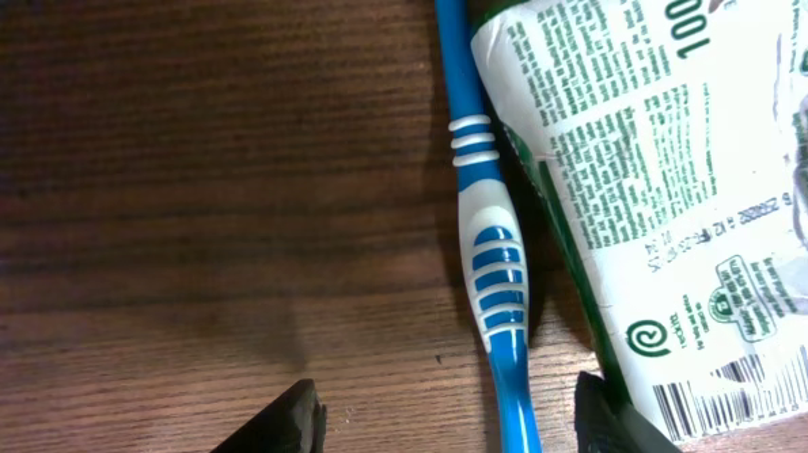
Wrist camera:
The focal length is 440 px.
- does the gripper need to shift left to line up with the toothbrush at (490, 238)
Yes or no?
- no
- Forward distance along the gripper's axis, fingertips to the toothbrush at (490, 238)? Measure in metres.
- 0.009 metres
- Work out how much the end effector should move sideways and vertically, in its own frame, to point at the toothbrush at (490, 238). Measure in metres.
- 0.012 metres right, 0.035 metres up
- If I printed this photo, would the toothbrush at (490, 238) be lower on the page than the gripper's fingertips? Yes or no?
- no
